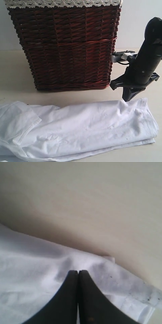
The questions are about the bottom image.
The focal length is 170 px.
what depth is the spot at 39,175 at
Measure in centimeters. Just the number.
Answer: 16
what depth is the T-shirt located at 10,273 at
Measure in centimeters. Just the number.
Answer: 18
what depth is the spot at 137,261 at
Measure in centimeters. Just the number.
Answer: 17
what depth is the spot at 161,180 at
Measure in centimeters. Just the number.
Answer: 14
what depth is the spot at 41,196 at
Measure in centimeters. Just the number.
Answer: 16
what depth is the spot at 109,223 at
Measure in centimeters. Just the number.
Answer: 16
